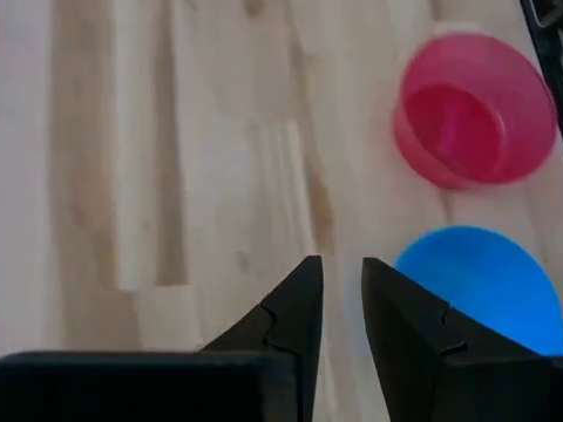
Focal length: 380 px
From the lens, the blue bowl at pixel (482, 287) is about 26.5 cm away.
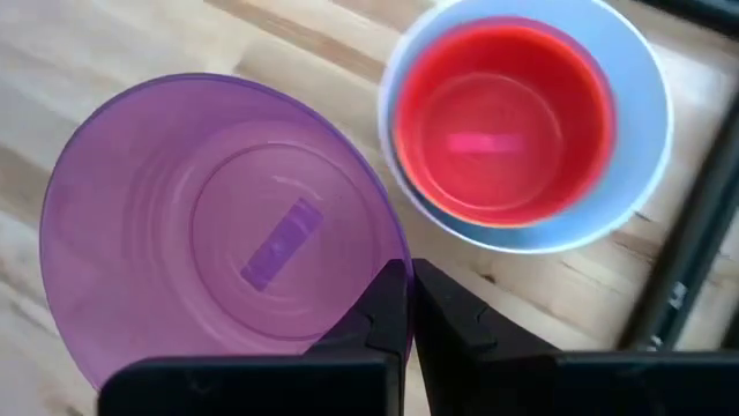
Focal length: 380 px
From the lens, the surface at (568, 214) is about 21.4 cm away.
